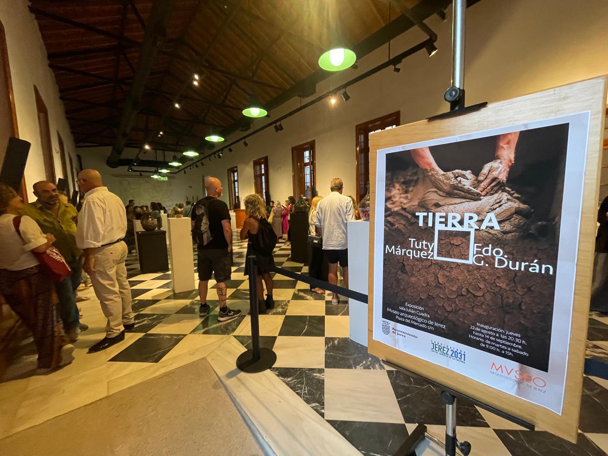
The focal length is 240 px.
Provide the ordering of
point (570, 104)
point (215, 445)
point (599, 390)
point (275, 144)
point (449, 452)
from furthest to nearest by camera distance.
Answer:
point (275, 144), point (599, 390), point (215, 445), point (449, 452), point (570, 104)

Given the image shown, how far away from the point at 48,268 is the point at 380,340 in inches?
95.8

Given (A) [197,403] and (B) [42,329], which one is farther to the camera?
(B) [42,329]

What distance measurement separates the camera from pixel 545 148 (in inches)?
22.3

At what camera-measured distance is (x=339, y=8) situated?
488cm

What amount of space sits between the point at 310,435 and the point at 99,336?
240 centimetres

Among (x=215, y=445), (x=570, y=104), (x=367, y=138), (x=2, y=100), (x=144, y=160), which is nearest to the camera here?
(x=570, y=104)

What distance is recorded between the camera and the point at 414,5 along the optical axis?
4.44 metres

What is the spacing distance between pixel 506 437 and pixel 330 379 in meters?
0.99

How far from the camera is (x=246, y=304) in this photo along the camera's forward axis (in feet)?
10.4

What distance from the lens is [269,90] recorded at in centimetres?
820

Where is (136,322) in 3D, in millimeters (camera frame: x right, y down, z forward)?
(-1872, 1058, 2727)

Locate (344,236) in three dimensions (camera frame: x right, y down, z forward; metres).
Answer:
(0.49, 0.11, 2.94)

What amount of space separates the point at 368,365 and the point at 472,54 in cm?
560

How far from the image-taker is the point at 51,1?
4.21 meters

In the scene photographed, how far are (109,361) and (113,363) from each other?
0.18 feet

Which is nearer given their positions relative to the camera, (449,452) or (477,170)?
(477,170)

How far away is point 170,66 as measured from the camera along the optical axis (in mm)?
8703

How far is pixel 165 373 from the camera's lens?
187cm

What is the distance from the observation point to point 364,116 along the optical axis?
6.43 meters

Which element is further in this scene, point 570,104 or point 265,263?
point 265,263

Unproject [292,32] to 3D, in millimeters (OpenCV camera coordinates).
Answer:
(-243, -4232, 5266)

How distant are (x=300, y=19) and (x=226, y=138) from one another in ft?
28.7
